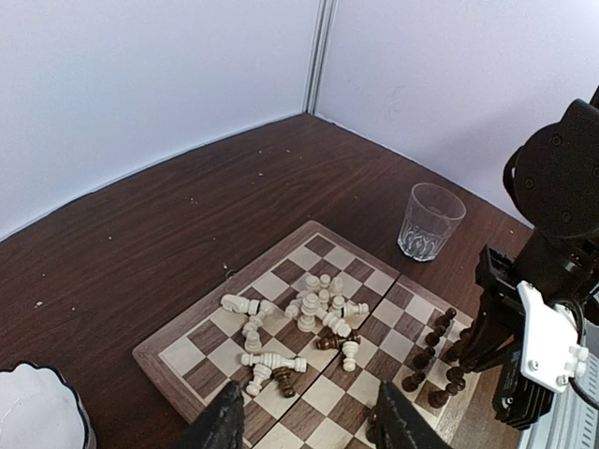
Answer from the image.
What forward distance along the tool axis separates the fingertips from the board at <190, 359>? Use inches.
5.0in.
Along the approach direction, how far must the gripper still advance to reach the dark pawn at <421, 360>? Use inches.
5.7in.
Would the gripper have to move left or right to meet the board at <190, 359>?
Left.
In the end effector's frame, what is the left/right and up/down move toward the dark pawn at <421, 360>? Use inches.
4.4in to the right; 5.8in down.
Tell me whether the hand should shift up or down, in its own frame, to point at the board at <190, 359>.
Down.
